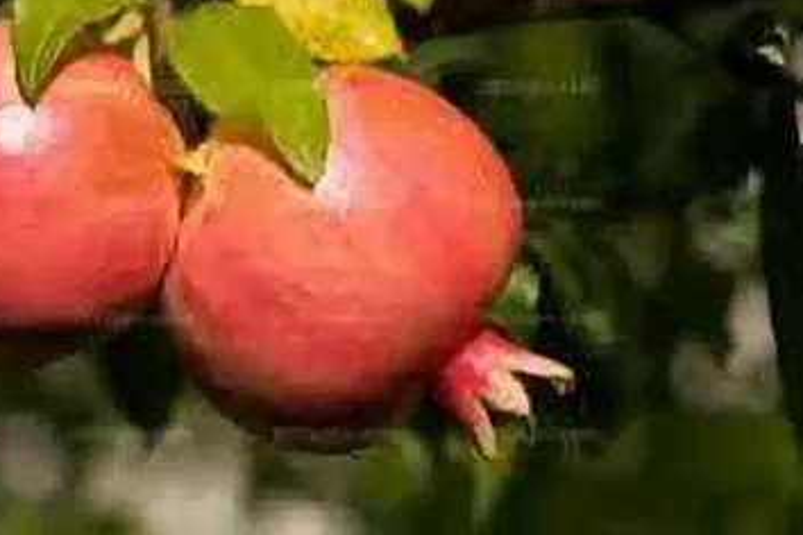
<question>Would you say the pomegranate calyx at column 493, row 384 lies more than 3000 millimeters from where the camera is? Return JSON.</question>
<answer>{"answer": false}</answer>
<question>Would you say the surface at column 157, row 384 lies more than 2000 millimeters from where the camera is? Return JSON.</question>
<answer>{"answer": false}</answer>
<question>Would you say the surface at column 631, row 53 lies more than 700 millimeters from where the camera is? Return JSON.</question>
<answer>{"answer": true}</answer>
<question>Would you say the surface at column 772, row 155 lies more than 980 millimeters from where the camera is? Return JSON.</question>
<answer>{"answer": true}</answer>
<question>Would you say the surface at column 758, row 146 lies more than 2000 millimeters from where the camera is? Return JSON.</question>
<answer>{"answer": false}</answer>
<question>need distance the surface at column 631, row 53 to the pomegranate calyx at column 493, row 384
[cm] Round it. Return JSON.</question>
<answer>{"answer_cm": 38}</answer>
